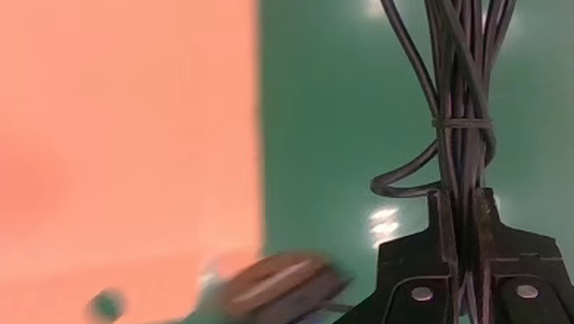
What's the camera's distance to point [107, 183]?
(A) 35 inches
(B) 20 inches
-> (B) 20 inches
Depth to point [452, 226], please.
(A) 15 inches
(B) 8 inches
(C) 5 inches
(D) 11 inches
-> (C) 5 inches
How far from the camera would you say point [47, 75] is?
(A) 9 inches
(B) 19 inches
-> (B) 19 inches
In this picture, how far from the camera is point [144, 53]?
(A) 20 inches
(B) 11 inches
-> (A) 20 inches
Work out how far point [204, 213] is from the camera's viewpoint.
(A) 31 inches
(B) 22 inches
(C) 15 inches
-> (B) 22 inches
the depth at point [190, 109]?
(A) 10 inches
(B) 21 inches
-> (B) 21 inches
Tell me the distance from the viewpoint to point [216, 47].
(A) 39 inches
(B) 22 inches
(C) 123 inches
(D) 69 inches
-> (B) 22 inches
